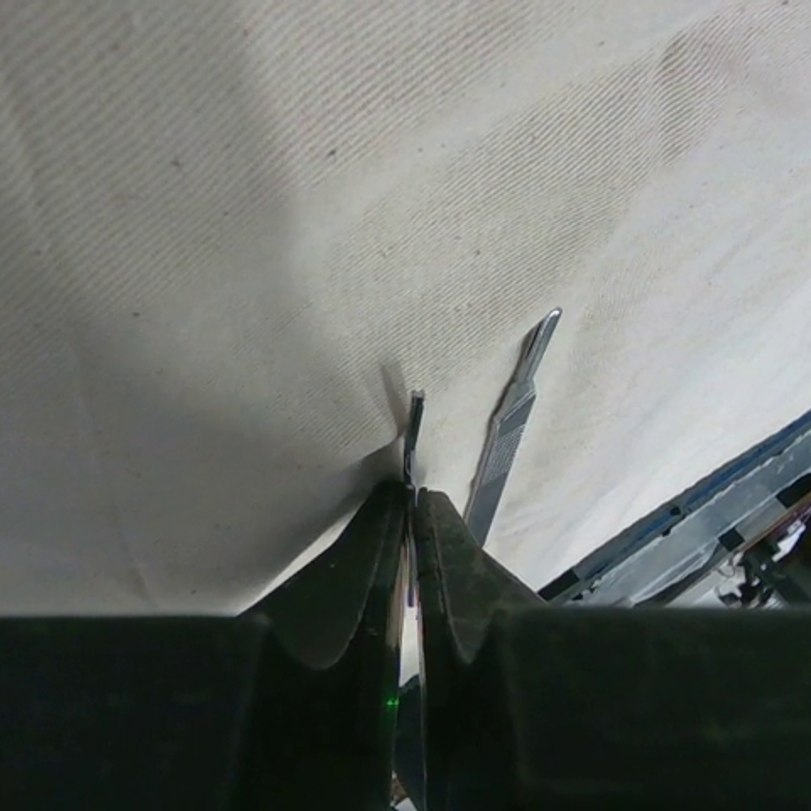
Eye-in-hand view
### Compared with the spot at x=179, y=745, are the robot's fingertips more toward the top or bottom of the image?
Top

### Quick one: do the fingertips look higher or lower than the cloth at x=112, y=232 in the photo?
Lower

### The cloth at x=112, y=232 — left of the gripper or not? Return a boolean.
True

